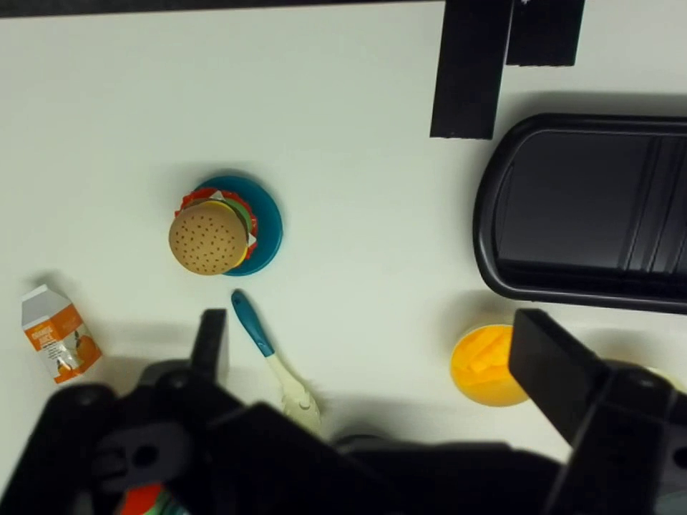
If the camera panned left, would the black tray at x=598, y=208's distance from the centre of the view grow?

yes

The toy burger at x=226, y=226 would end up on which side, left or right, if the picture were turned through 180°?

right

